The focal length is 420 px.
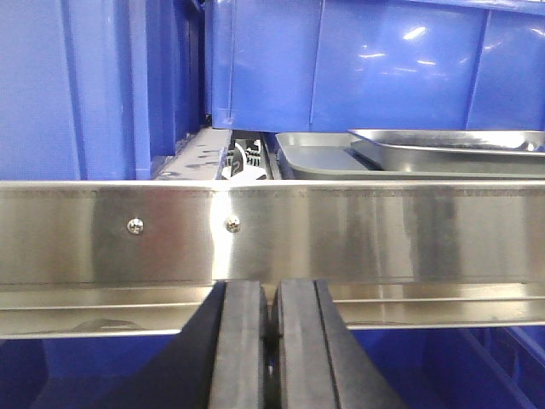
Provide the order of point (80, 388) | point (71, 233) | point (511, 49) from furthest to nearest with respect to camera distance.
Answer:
1. point (80, 388)
2. point (511, 49)
3. point (71, 233)

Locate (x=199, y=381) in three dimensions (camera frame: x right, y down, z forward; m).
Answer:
(-0.011, 0.034, 0.073)

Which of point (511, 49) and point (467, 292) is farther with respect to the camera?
point (511, 49)

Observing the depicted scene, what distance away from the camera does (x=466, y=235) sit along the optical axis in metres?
0.252

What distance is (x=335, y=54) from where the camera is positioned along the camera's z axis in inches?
19.81

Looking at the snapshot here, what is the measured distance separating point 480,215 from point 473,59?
1.168 feet

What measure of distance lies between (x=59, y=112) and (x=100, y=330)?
13.1 centimetres

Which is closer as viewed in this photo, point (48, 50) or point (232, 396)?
point (232, 396)

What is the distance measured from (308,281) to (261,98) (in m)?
0.421

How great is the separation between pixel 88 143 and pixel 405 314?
0.724 ft

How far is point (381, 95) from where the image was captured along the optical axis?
0.525m

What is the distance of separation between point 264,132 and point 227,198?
296 millimetres

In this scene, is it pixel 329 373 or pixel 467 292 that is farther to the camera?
pixel 467 292

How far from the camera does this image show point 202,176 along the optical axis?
29.8cm

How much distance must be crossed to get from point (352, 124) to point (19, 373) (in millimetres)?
751

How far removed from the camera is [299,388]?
75 millimetres

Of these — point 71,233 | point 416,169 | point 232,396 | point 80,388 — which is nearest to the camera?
point 232,396

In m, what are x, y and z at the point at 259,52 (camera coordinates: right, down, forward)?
(-0.003, -0.157, 0.495)

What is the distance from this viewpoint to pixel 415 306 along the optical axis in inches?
10.20

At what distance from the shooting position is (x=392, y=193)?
24.0cm

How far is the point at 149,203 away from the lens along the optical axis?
9.17 inches

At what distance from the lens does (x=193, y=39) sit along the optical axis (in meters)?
0.449

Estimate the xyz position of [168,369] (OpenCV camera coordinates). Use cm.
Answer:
(-1.7, 3.3, 7.6)
